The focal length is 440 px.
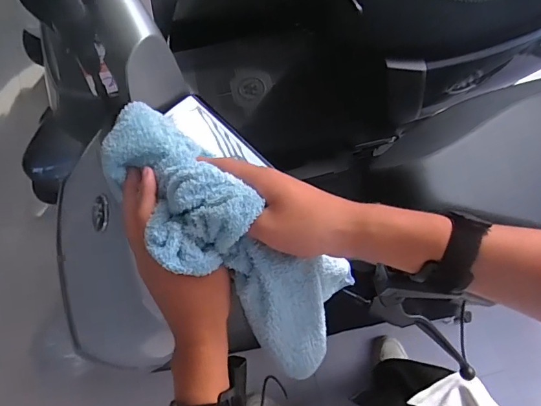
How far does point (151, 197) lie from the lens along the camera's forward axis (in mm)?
357

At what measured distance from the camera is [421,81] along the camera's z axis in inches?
40.68

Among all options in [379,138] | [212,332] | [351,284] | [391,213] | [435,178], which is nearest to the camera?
[391,213]

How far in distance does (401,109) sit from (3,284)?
6.141 feet

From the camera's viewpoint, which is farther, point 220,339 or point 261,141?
point 261,141

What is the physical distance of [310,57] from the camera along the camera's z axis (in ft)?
4.163

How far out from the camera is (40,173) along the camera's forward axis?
1.160 metres

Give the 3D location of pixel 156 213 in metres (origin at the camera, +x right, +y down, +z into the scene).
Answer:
(-0.090, 0.008, 0.348)

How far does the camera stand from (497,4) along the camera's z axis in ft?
3.163

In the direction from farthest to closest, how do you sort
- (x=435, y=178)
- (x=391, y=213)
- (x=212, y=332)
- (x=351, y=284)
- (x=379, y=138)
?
(x=379, y=138), (x=435, y=178), (x=351, y=284), (x=212, y=332), (x=391, y=213)

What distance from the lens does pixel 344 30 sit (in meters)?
1.205

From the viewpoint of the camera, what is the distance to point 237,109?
1.268m

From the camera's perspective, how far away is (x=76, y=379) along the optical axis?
188.1cm

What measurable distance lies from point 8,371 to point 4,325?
0.695ft

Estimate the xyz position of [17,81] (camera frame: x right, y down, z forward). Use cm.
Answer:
(-93.6, -45.2, 162.8)

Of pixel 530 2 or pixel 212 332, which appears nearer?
pixel 212 332

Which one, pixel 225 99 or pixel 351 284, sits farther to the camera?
pixel 225 99

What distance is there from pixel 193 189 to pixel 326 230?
0.103 meters

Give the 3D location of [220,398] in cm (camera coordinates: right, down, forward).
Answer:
(-4.0, 15.6, 35.1)

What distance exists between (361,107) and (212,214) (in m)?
1.021

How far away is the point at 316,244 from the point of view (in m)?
0.333

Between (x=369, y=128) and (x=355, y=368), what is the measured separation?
0.711 m
